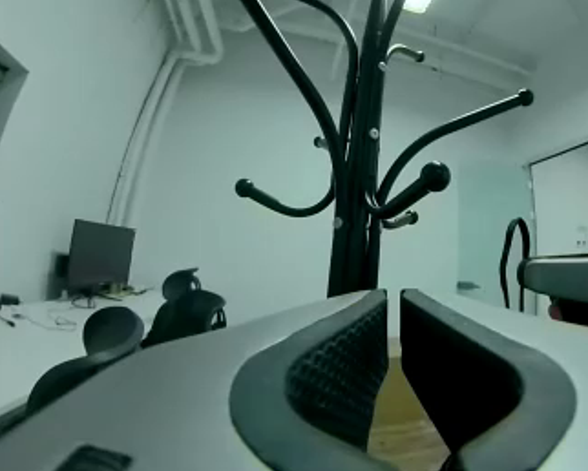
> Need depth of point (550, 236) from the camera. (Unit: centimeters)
about 216.3cm
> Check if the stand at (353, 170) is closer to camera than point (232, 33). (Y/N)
Y
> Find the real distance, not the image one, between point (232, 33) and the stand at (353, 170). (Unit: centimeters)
about 312.4cm
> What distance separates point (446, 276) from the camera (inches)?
about 100.4in
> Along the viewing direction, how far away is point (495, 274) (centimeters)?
about 253.4cm
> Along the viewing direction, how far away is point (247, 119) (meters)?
about 2.530m
